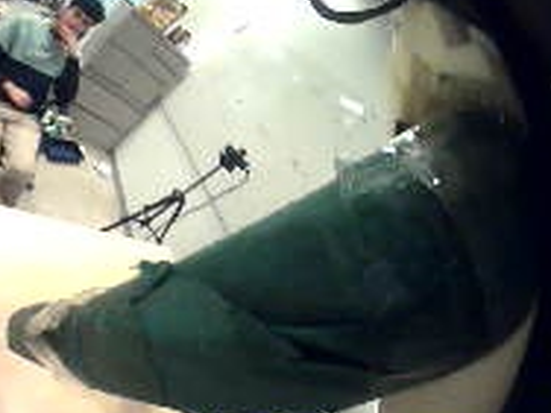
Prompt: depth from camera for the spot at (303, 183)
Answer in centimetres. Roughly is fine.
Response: Depth: 140 centimetres.

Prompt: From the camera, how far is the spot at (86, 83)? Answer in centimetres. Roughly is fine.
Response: I'd say 131 centimetres.

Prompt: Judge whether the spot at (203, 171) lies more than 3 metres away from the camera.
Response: No

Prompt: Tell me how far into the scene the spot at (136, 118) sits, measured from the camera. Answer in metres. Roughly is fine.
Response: Looks like 1.93 metres.

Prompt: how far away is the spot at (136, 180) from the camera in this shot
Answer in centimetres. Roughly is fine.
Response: I'd say 175 centimetres.

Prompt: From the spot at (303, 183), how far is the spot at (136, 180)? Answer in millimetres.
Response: Roughly 1442 millimetres in a straight line.

